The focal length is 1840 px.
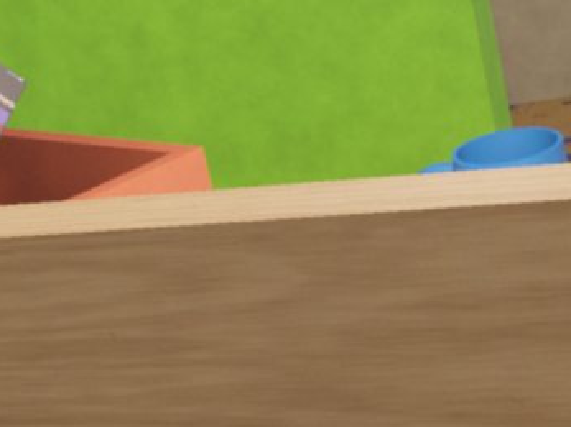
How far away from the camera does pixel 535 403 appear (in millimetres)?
350

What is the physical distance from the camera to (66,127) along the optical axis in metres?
2.83

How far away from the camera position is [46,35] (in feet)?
9.14

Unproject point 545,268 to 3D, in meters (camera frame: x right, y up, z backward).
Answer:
(0.048, -0.010, -0.339)

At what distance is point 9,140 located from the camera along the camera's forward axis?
47.62 inches

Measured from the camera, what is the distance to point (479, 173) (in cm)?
35.7

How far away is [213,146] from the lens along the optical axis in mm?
2749

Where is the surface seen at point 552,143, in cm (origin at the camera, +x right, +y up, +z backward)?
(16.2, 4.2, -111.2)

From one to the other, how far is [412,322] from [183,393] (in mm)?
55

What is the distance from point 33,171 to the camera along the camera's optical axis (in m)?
1.20

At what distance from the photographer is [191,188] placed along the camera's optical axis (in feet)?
3.55

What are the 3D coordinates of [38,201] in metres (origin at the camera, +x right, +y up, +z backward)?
(-0.161, 0.008, -1.211)

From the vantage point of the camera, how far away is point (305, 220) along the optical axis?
1.162ft
